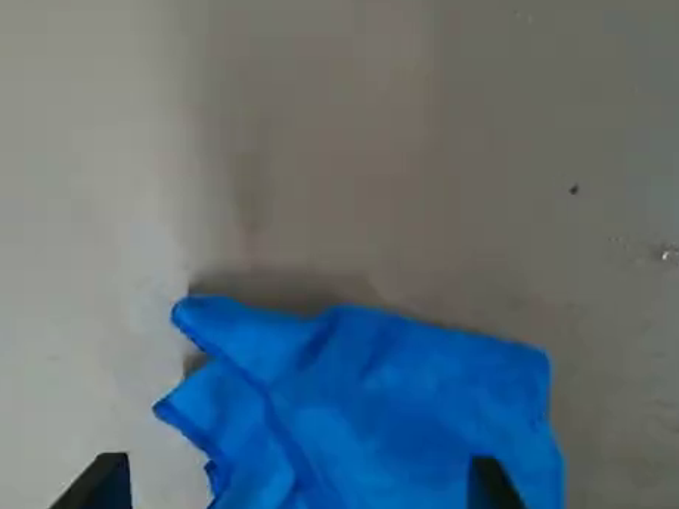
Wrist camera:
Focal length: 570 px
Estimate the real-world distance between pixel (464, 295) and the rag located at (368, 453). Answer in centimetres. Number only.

7.2

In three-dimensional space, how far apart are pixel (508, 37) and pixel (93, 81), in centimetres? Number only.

15.2

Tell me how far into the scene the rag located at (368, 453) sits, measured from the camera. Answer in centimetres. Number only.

20.9

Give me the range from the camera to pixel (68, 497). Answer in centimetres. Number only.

11.3

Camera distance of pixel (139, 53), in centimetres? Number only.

21.0

